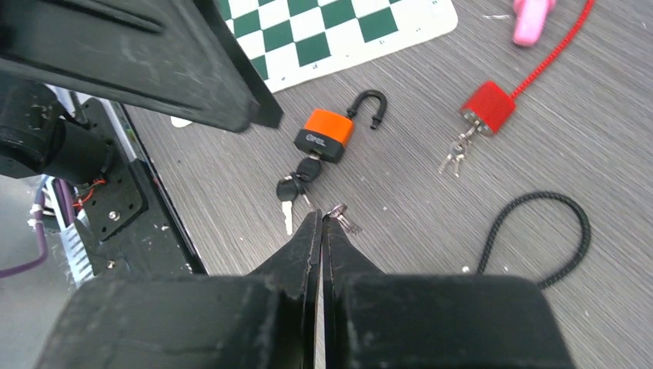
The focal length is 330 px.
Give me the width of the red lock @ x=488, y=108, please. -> 3.4 centimetres
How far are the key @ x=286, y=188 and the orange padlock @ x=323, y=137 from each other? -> 6.0 centimetres
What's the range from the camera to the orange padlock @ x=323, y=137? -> 30.4 centimetres
